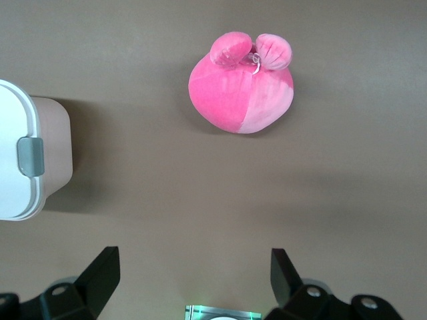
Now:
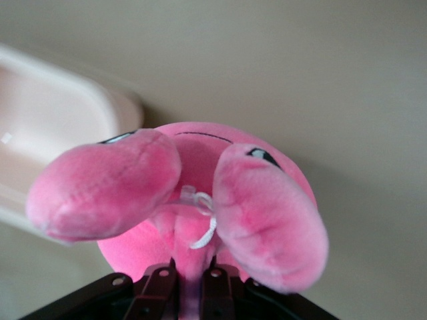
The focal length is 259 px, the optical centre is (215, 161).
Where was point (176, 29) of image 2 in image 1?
[74, 43]
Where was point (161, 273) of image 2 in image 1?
on the gripper
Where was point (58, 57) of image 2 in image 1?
out of view
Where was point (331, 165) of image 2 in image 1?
hidden
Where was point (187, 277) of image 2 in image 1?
moved
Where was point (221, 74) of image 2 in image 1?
[117, 66]
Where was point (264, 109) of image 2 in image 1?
[157, 82]
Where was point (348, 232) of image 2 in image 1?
[259, 160]
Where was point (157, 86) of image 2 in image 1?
[74, 90]
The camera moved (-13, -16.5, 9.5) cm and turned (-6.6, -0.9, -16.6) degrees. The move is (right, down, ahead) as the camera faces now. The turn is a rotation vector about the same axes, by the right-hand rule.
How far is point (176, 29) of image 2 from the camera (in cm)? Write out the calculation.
In image 1: (74, 43)
Lens distortion: small
Without the rotation = (74, 43) rotated by (6.6, 0.9, 16.6) degrees = (116, -32)
Parallax in y = -32 - 29 = -61 px
Pixels from centre = -32 - 161 = -193 px
Depth = (focal length · move down - pixels from centre · move ahead) / parallax = (259 · (-16.5) - (-193) · 9.5) / (-61) = (-4273.5 - (-1833.5)) / (-61) = -2440 / (-61) = 40.0 cm
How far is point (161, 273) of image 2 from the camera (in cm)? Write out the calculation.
In image 1: it moves with the camera, so can't triangulate
Estimated depth ≈ 11.7 cm
